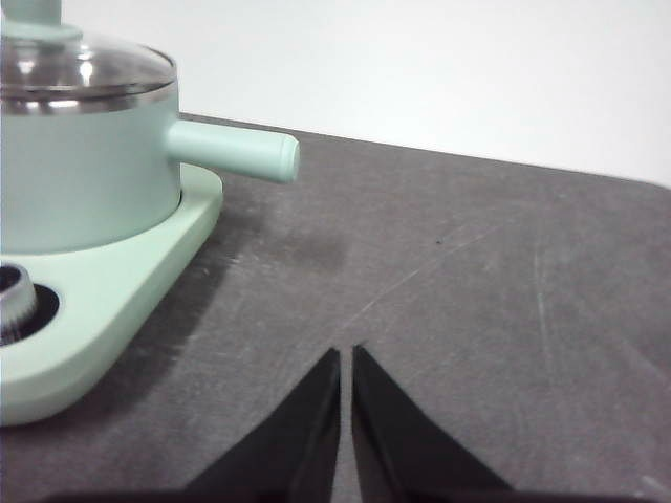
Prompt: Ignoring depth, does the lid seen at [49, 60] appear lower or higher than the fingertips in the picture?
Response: Higher

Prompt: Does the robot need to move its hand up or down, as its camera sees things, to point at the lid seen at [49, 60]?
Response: Up

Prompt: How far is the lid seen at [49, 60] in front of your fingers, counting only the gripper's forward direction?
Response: About 7.3 in

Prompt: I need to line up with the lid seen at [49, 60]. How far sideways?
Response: Left 6.6 in

